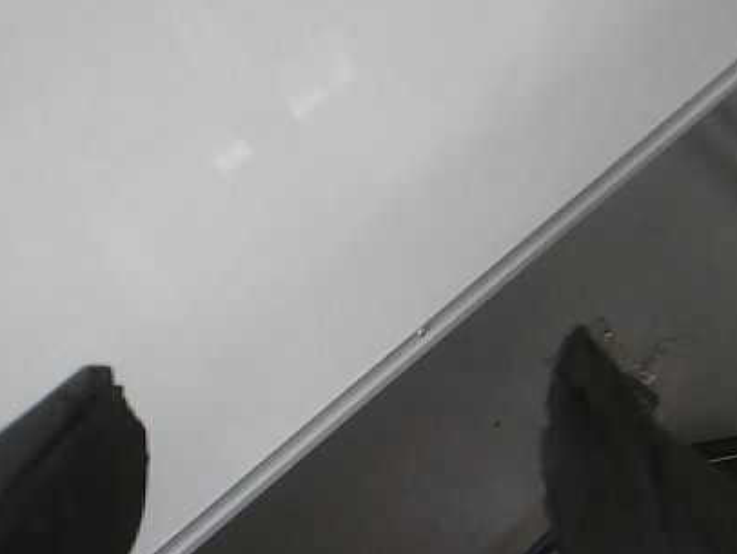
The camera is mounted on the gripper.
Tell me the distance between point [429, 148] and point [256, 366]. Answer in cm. 12.7 cm
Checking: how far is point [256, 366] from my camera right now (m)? 0.409 m
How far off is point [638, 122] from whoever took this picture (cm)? 47.7 cm
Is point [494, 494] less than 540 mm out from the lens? no
